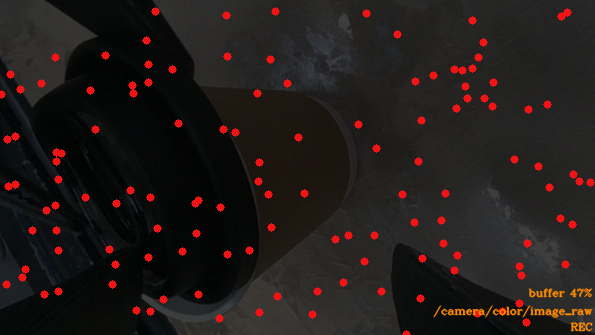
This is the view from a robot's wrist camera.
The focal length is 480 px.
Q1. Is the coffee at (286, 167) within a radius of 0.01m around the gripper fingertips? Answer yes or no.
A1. No

